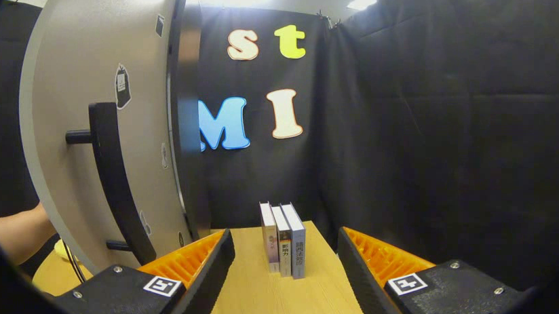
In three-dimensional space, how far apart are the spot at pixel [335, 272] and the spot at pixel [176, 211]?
551 millimetres
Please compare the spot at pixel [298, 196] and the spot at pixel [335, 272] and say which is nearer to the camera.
the spot at pixel [335, 272]
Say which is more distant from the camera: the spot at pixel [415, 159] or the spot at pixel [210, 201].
the spot at pixel [210, 201]
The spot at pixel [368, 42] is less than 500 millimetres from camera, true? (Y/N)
N
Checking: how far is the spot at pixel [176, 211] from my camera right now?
408 millimetres
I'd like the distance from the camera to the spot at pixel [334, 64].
1189 millimetres
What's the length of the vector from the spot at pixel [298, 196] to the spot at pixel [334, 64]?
921 millimetres
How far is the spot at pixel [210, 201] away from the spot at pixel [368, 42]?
1265 millimetres
